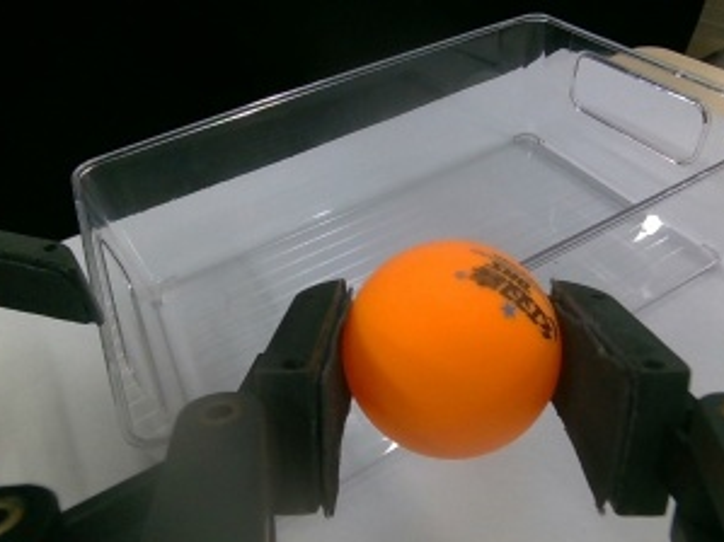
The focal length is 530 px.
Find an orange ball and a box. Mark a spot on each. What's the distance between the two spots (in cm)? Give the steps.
Orange ball: pixel (449, 332), depth ≈ 7.7 cm
Box: pixel (521, 139), depth ≈ 34.0 cm
Offset across the image ≈ 12.6 cm
Depth offset = 34.0 − 7.7 = 26.3 cm
Distance = √(offset across the image² + depth offset²) = √(12.6² + 26.3²) = 29.2 cm
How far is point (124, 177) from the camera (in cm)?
23.2
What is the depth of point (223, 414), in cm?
6.9
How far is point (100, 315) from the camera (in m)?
0.143
